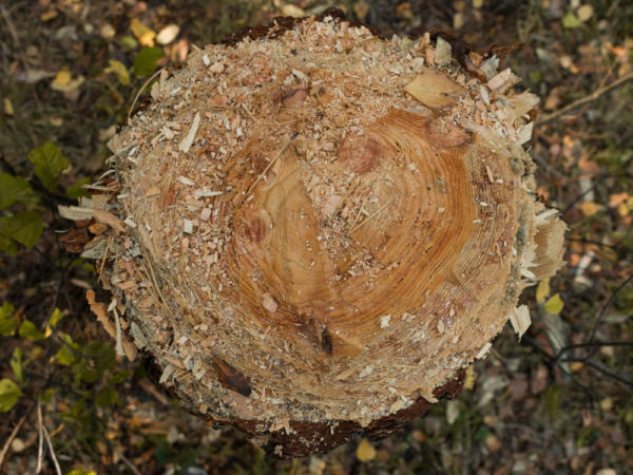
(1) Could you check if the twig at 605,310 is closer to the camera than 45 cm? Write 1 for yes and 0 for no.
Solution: 0
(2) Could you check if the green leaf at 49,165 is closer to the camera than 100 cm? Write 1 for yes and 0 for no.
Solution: 1
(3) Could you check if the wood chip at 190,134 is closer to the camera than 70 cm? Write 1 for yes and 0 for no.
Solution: 1
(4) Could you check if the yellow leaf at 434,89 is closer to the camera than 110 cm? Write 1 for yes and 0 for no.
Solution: 1
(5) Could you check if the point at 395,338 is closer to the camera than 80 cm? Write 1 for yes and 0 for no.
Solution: 1
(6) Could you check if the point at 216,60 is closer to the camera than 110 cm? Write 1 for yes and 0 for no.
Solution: 1
